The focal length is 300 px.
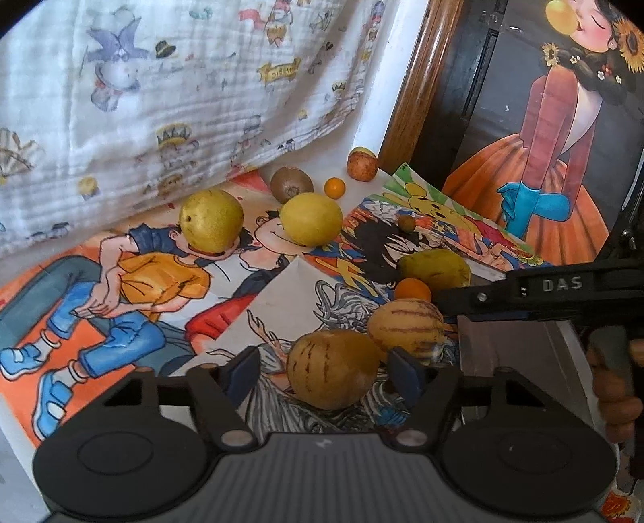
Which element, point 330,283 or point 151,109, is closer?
point 151,109

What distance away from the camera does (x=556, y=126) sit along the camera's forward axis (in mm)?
579

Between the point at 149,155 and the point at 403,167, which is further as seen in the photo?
the point at 403,167

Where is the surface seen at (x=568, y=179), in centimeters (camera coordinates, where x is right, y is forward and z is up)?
(72.9, 63.1, 29.7)

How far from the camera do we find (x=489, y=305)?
150mm

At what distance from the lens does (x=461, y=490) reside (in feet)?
0.13

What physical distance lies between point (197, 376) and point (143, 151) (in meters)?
0.17

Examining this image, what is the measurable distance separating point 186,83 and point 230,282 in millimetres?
162

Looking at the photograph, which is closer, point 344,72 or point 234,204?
point 234,204

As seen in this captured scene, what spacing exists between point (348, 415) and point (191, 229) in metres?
0.17

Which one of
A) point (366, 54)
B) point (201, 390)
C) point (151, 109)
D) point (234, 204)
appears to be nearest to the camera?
point (201, 390)

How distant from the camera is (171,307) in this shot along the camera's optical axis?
181 mm

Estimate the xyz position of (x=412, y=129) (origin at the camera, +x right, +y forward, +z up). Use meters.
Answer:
(0.198, 0.591, 0.337)

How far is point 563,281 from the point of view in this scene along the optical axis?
0.367ft

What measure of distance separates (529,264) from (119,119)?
536 mm

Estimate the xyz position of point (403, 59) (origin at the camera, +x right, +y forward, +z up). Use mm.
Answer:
(177, 519, 491)

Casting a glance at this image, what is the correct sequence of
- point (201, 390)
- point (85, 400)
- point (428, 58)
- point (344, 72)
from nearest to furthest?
point (201, 390), point (85, 400), point (344, 72), point (428, 58)

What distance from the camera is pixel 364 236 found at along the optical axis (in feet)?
1.15

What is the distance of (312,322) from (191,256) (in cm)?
11.9

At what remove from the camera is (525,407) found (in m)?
0.06

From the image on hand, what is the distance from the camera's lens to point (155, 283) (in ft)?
0.63

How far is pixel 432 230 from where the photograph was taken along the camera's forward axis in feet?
1.41

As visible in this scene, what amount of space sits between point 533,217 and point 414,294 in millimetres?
771
